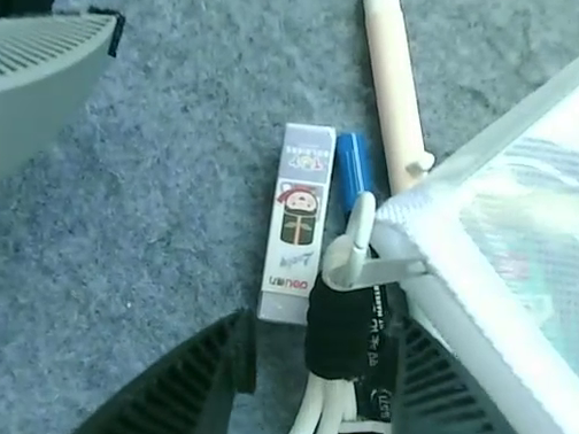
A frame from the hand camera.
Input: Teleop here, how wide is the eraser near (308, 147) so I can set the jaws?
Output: 1.6 centimetres
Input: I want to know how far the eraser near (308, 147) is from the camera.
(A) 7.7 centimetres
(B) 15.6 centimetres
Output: B
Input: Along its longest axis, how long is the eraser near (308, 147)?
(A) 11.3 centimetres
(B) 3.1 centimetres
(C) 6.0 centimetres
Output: C
